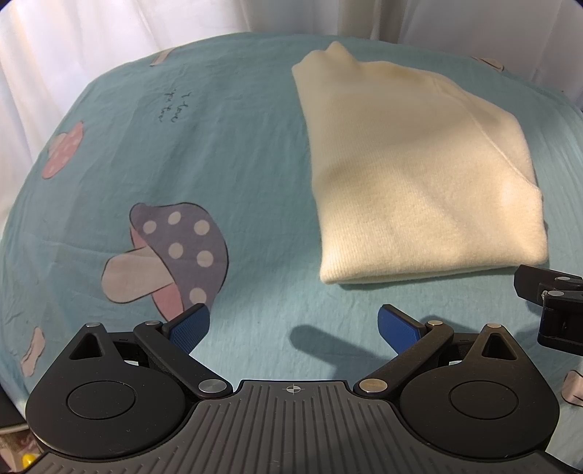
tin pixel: not found
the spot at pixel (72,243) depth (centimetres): 26.2
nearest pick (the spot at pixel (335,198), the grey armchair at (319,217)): can't see any grey armchair
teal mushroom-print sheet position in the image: (219,146)
